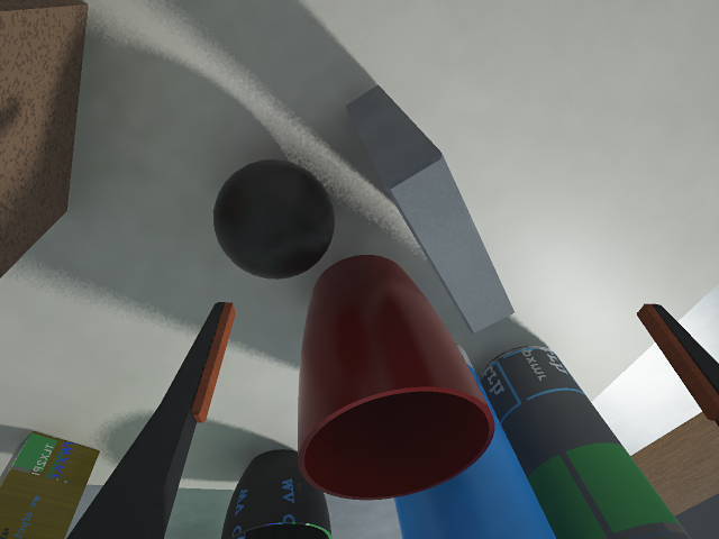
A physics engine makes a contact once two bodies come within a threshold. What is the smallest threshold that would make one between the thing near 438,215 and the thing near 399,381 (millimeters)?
15
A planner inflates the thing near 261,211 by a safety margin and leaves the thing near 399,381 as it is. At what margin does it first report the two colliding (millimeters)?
16
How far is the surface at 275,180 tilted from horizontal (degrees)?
65
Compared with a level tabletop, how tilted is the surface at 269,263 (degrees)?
15
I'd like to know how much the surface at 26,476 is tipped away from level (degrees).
90
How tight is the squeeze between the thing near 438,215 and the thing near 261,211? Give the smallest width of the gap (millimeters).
20
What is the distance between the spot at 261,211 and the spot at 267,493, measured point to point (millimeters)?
188
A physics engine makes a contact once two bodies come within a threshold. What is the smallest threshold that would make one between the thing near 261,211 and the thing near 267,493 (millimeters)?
154
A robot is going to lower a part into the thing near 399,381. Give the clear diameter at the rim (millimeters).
63
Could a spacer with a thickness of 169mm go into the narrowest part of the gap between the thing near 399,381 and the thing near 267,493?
No.
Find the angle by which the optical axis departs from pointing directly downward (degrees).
37
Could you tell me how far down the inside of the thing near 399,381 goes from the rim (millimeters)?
80
